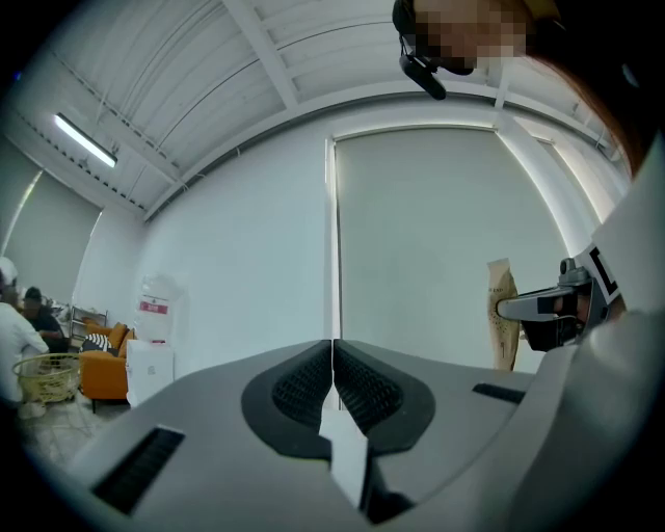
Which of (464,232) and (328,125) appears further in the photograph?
(328,125)

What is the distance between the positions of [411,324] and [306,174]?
0.982 meters

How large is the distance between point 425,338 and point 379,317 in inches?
8.31

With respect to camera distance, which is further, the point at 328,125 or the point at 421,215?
the point at 328,125

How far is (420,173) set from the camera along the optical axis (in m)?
0.839

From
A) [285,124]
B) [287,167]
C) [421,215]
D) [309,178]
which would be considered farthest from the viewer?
[285,124]

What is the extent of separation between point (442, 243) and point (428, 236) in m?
0.074

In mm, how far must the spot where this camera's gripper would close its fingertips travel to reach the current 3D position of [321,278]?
502

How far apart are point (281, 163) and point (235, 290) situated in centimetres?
93.0

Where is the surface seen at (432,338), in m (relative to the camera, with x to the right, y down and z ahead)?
(0.413, 0.301, 0.544)

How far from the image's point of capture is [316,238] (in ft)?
2.234

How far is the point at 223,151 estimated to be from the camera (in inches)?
50.58

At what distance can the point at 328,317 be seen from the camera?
621mm

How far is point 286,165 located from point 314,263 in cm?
80.8

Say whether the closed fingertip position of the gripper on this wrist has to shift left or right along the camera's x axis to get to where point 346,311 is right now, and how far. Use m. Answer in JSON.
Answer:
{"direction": "right", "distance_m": 0.058}

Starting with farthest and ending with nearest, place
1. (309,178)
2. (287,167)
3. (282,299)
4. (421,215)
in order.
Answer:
(287,167)
(309,178)
(421,215)
(282,299)

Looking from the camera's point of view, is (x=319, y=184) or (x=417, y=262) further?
(x=319, y=184)

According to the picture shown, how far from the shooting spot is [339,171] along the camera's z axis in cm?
102.7

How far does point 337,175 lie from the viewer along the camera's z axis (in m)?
1.021

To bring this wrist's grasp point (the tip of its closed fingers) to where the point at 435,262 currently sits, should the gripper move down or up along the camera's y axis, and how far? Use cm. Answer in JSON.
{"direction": "up", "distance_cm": 6.5}

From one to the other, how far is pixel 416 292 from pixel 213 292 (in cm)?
106.4

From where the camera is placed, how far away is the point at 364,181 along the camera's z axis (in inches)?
36.70

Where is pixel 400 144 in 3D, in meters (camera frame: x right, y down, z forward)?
(0.528, -0.925, 0.977)

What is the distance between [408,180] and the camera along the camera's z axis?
841mm

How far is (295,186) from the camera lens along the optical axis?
855 millimetres

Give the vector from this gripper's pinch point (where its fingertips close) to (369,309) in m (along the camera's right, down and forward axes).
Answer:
(0.157, 0.141, 0.555)

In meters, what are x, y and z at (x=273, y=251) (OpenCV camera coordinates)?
(-0.281, -0.063, 0.732)
